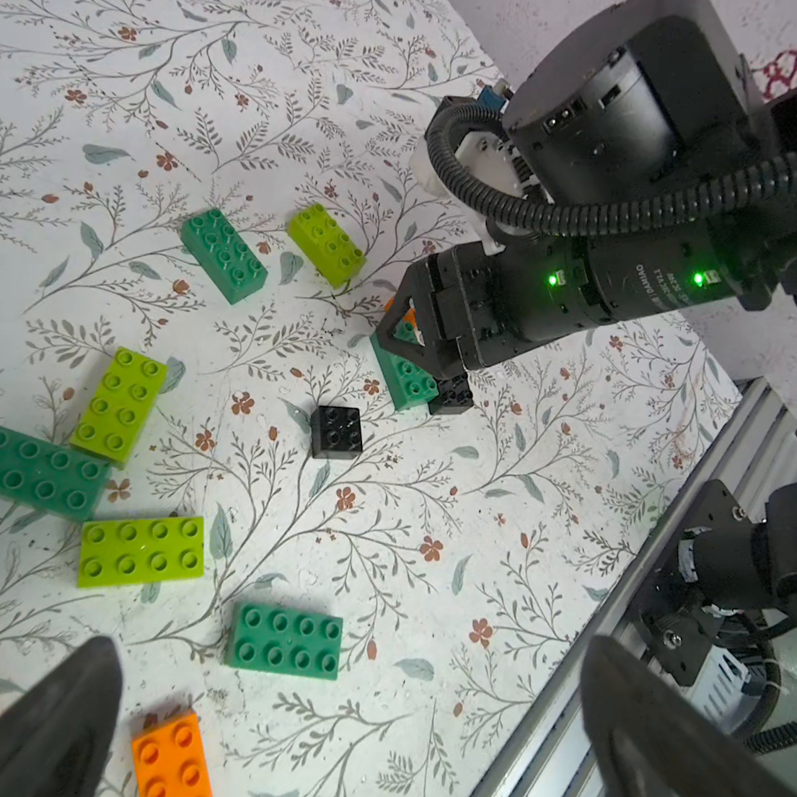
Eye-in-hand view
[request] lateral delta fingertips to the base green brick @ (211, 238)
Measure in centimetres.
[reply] My estimate is 10.7 cm left.
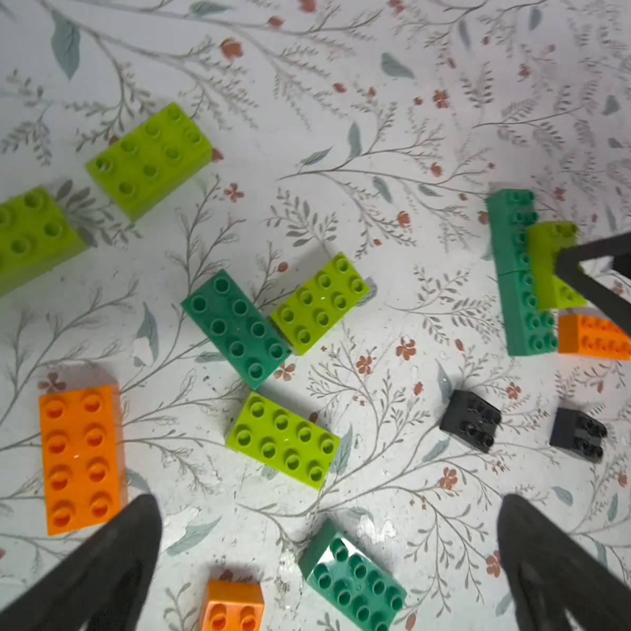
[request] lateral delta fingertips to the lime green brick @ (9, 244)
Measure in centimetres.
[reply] My estimate is 16.1 cm left.
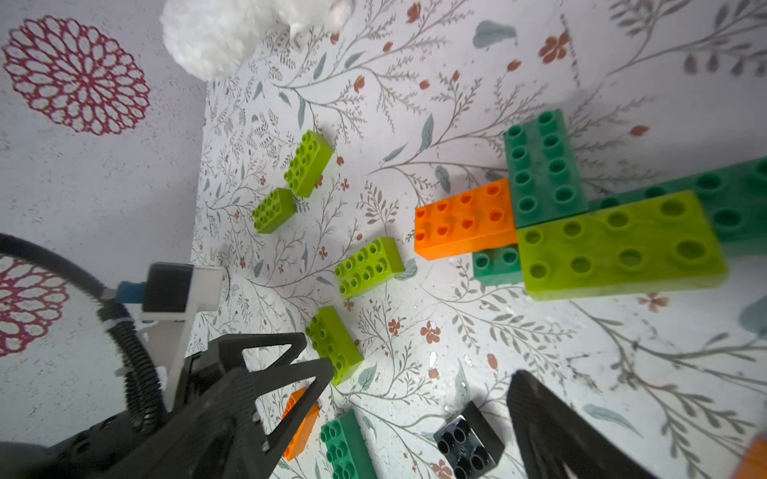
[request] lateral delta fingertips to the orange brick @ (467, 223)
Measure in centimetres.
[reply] My estimate is 5.1 cm right.
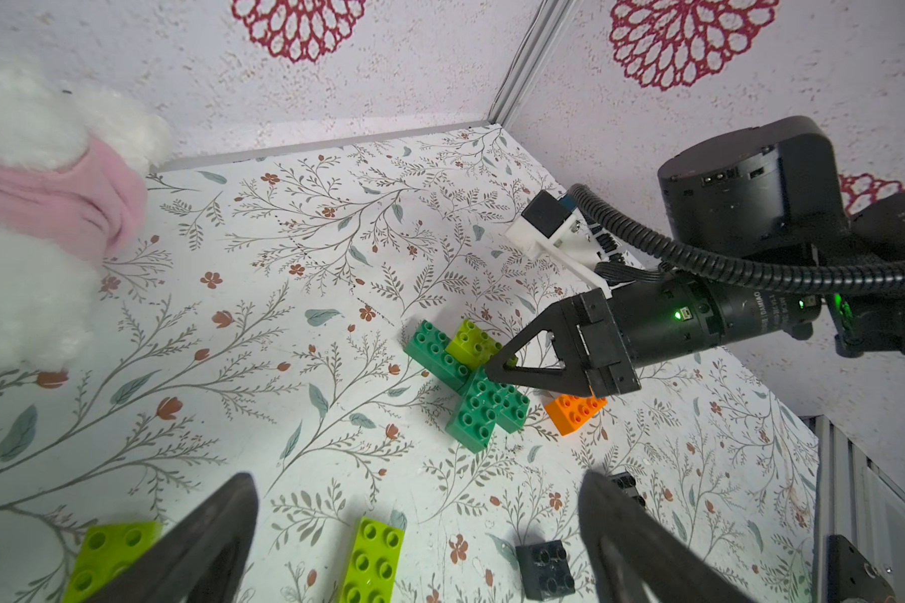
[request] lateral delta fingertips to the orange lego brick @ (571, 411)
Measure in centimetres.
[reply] My estimate is 15.2 cm right.
